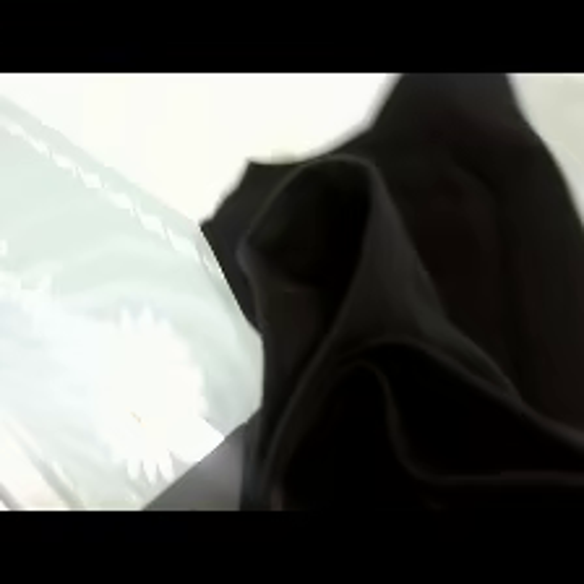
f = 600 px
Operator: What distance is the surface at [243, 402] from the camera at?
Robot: 40 cm.
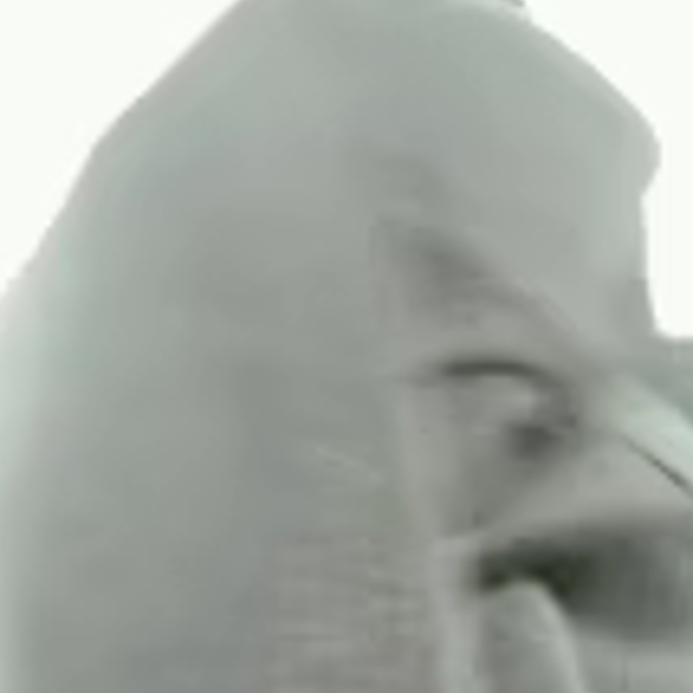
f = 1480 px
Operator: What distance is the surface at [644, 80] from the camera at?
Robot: 43 cm.
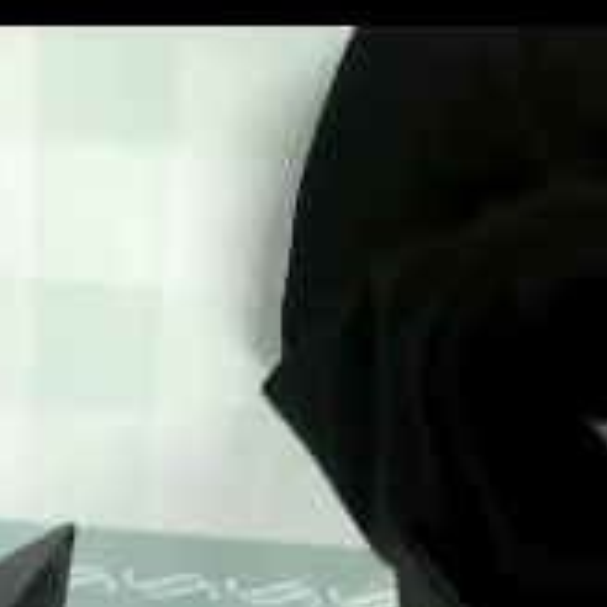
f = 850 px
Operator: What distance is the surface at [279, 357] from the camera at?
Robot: 28 cm.
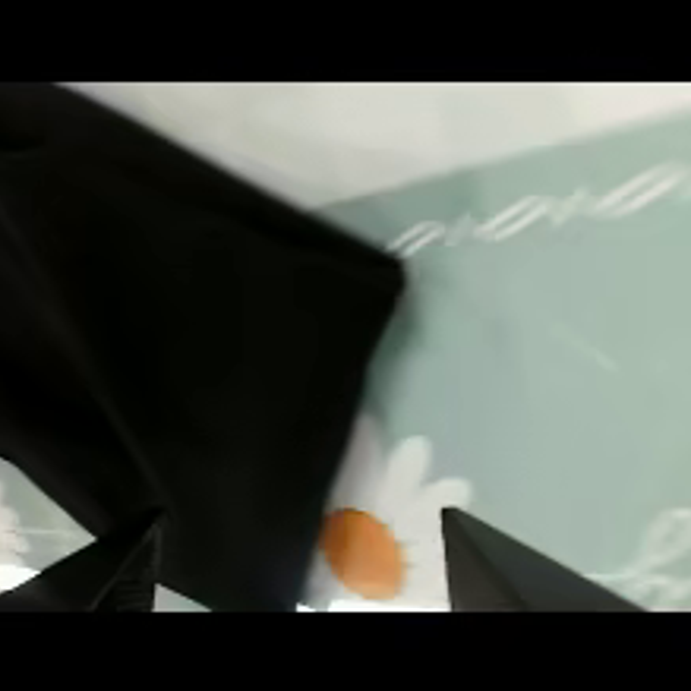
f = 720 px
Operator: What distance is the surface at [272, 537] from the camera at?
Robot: 31 cm.
